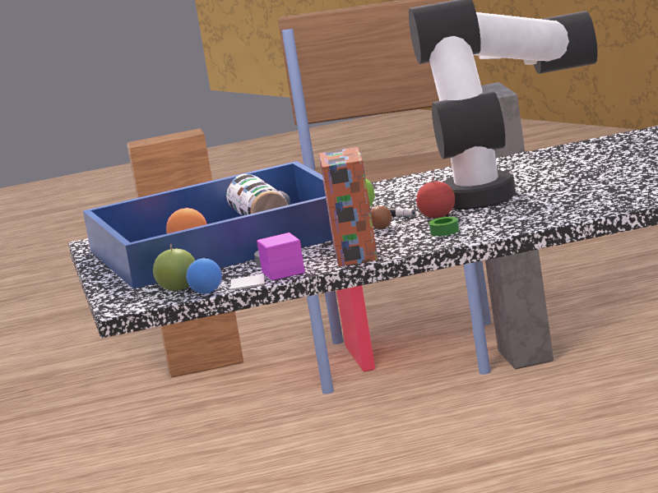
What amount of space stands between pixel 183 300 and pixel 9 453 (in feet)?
6.622

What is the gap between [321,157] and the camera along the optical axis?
4027mm

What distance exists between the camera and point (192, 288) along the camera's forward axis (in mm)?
3966

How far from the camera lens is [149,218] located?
4.357 meters

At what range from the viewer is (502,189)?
4.221 metres

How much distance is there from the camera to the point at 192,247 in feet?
13.413

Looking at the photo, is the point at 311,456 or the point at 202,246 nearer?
the point at 202,246

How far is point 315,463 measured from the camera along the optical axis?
5479mm

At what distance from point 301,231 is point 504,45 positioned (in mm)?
544

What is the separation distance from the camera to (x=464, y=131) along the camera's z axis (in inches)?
165.12

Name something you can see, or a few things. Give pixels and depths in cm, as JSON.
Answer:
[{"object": "block", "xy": [280, 256], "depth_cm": 398.2}, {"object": "battery", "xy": [402, 212], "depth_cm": 423.4}]

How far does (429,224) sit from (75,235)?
381.6cm

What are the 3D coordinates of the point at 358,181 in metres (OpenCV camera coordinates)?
(0.047, -0.105, 3.970)

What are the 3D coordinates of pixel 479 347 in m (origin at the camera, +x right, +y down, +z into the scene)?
(0.357, 0.239, 5.868)

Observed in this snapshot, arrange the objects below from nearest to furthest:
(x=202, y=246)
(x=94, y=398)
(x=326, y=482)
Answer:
(x=202, y=246), (x=326, y=482), (x=94, y=398)

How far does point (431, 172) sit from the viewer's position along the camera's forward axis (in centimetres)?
451.0

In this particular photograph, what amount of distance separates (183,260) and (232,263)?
0.148 metres

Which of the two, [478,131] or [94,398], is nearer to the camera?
[478,131]
